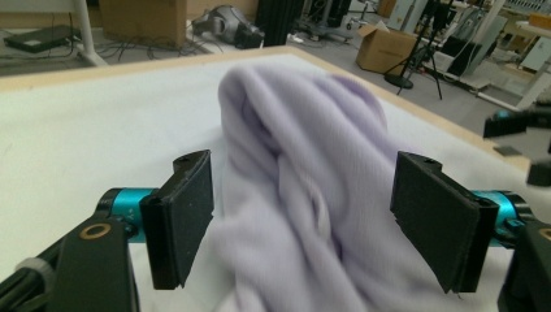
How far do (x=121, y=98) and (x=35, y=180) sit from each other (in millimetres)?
128

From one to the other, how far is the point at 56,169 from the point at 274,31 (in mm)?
1292

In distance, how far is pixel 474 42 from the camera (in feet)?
8.893

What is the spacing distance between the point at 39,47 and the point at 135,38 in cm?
55.8

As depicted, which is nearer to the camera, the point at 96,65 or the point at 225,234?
the point at 225,234

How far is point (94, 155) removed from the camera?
0.729ft

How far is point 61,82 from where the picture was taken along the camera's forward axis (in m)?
0.297

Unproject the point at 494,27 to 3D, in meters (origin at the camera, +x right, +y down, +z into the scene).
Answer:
(2.076, -1.215, 2.656)

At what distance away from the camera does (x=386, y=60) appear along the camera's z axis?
2527 millimetres

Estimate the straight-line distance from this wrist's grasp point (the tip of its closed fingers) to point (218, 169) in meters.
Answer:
0.138

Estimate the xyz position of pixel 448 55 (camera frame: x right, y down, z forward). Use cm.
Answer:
(172.0, -100.0, 277.9)

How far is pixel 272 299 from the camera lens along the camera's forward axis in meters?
0.144

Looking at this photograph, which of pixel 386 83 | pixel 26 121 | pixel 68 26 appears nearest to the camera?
pixel 26 121

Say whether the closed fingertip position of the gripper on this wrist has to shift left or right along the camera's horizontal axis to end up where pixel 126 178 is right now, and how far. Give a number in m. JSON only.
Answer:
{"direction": "left", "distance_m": 0.121}

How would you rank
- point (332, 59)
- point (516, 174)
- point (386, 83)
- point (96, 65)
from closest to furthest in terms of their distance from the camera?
point (516, 174)
point (96, 65)
point (386, 83)
point (332, 59)

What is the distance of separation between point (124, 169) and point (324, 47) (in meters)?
3.014

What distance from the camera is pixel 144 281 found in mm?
155

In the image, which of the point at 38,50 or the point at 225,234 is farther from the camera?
the point at 38,50

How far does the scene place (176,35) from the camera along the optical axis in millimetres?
2010

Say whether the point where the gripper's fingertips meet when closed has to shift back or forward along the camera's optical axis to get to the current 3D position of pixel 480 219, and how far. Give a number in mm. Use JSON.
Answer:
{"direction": "back", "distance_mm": 52}

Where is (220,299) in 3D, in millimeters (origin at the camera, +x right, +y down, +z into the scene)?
(-31, 80, 156)

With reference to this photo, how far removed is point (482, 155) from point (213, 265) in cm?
37.0

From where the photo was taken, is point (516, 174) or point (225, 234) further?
point (516, 174)

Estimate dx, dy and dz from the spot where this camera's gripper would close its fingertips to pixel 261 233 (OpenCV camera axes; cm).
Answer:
(-1.7, 3.6, 4.5)

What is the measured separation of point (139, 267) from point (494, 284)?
237 millimetres

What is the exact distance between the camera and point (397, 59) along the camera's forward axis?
8.244 feet

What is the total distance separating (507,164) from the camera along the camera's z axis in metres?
0.362
